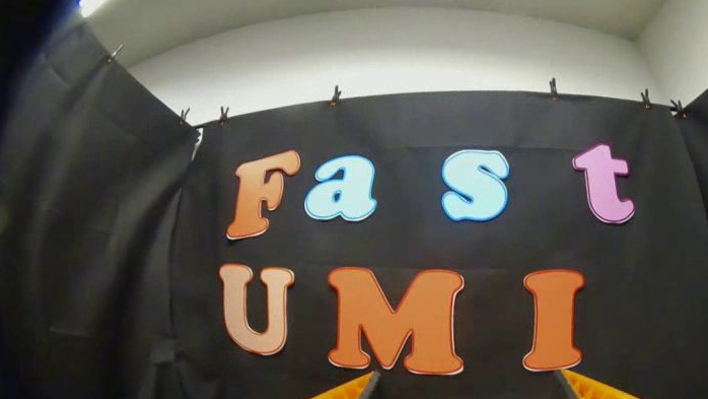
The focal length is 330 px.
Question: Which of the two, the point at (705, 261) or the point at (479, 23), is further from the camera?
Answer: point at (479, 23)

Question: Please report the distance between the lens and the point at (467, 10). Measure in feet.
Answer: 7.5

Question: How far away does the point at (370, 79) sit from the point where this was shot? Measure in feet.
Answer: 6.7

Question: What distance separates the point at (584, 326) from the camera? Measure in feet.
Answer: 2.0

Question: Depth reading at the point at (595, 23)? Measure in feet.
Answer: 6.4

Question: Let me know the depth of the point at (510, 1). Measure in feet.
Answer: 6.9

Question: what's the real distance the point at (584, 326) to the point at (479, 23)
Measure in feet.
Answer: 8.4

